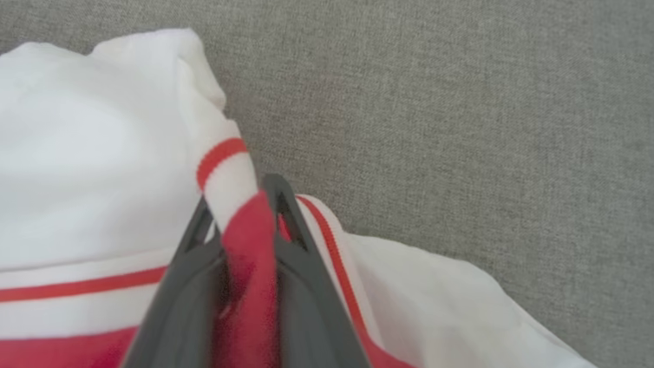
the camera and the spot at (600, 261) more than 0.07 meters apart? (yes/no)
yes

